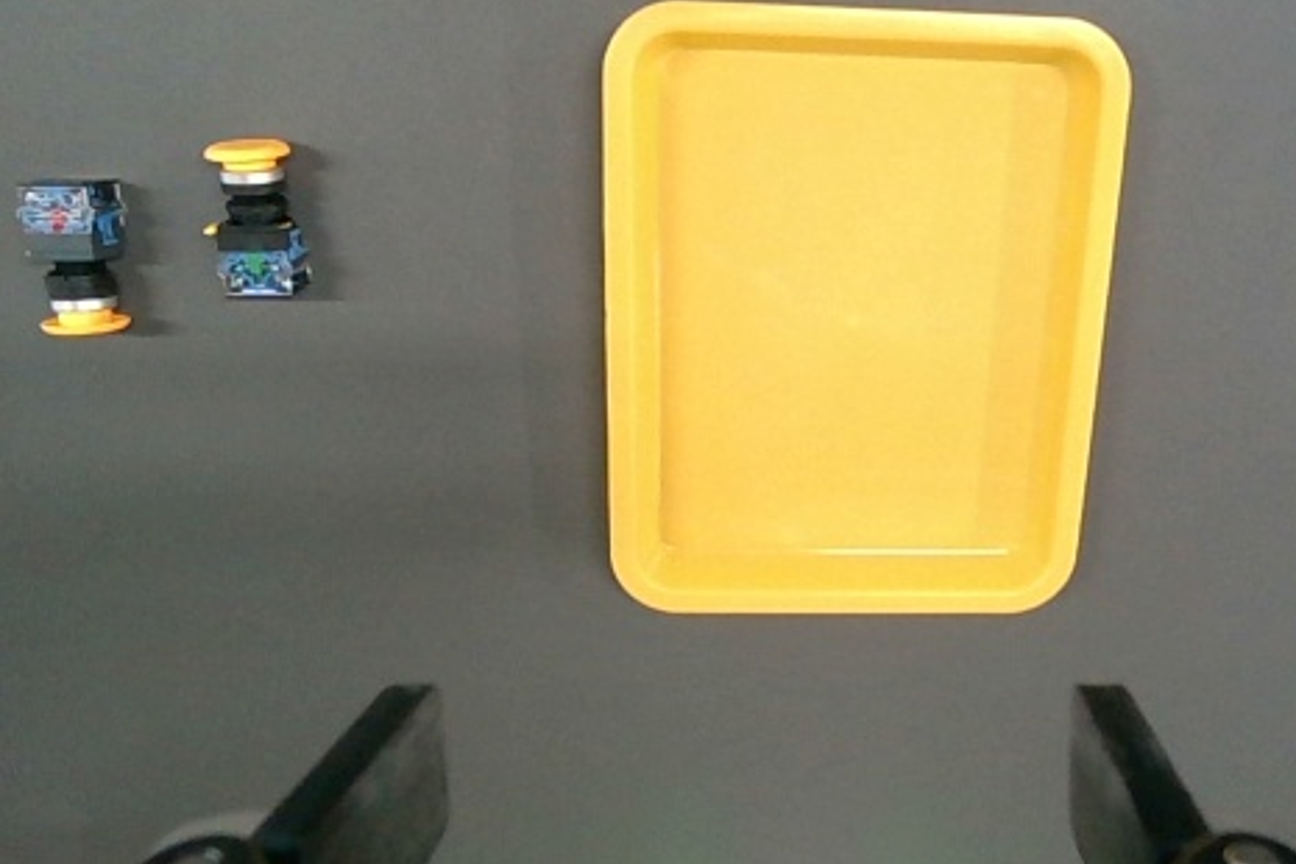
In camera coordinates, the yellow tray has a depth of 583 mm.
The physical width of the yellow tray comes out to 264 mm.
